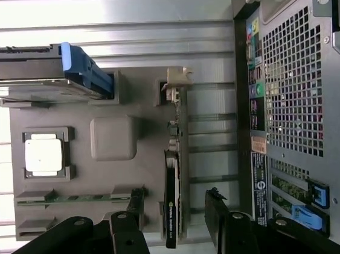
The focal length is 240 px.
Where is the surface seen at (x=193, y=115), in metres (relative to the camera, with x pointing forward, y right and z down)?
(0.304, 0.030, -0.015)

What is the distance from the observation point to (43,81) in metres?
0.143

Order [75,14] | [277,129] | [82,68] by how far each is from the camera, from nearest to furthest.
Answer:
[82,68], [277,129], [75,14]

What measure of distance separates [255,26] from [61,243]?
0.268 meters

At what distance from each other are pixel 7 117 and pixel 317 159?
1.104 ft

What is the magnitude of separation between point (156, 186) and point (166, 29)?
19.9cm

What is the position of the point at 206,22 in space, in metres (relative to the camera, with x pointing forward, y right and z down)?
(0.299, 0.047, -0.133)

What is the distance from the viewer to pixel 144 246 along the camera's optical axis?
0.260 feet

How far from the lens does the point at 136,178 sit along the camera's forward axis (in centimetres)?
29.8

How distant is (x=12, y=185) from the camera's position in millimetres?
290

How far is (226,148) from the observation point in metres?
0.308

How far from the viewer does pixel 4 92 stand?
0.176m

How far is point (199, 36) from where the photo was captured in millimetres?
300

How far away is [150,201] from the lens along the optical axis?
0.983ft

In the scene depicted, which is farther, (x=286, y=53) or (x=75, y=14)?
(x=75, y=14)

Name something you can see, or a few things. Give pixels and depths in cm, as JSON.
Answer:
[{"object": "holder tray", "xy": [144, 99], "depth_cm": 29.4}]

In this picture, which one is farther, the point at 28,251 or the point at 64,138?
the point at 64,138

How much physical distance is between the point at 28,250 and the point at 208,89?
26.1 cm
